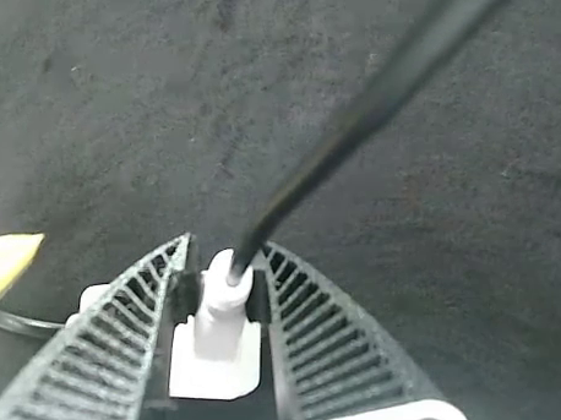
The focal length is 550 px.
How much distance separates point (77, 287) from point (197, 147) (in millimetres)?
56

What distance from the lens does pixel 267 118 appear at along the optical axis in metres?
0.16

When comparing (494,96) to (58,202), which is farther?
(58,202)

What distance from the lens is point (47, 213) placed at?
0.581ft

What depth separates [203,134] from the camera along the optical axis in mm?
167

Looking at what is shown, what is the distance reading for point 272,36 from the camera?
166 mm

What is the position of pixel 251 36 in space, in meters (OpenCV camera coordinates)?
(-0.009, -0.054, 0.168)

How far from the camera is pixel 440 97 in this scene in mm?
149

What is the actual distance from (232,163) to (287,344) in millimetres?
76

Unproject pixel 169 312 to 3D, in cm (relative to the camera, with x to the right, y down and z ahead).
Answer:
(-2.2, 2.0, 10.9)

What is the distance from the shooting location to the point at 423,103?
0.491ft

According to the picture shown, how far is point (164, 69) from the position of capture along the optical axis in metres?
0.17

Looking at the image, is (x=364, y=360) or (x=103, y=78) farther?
(x=103, y=78)

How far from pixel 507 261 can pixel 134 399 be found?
0.10 metres

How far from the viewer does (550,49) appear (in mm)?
144

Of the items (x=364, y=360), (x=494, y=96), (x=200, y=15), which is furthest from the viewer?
(x=200, y=15)

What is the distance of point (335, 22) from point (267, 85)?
27mm

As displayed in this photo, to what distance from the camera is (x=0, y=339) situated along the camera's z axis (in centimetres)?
17.3

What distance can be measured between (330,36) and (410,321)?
0.276 feet

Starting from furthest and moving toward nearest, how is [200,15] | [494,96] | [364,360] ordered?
[200,15]
[494,96]
[364,360]

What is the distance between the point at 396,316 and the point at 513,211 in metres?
0.04

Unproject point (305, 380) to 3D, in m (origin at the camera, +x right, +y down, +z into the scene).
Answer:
(0.004, 0.028, 0.092)
